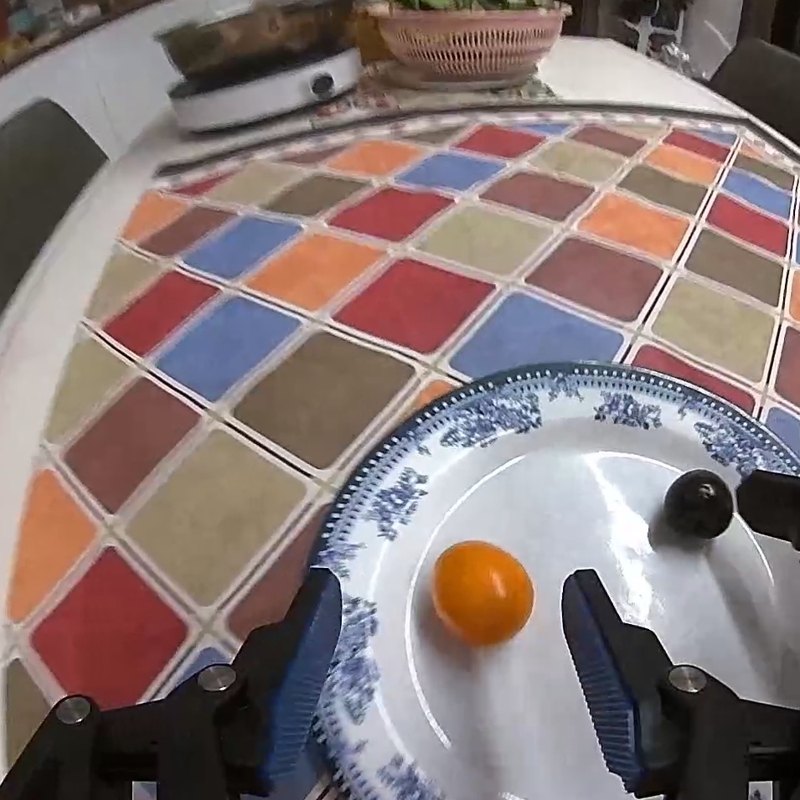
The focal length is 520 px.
check: width of the large orange at pixel (482, 590) < 1.6 centimeters?
No
How far is the large orange at pixel (482, 590) from me, looking through this camera (centimeters)? Tell me briefly.
The camera is separated from the large orange at pixel (482, 590) by 15.4 centimeters.
Guess how far the blue-and-white plate at pixel (468, 756) is from the lens. I need it in centimeters. Tell me briefly.
The range from the camera to the blue-and-white plate at pixel (468, 756) is 14.5 centimeters.
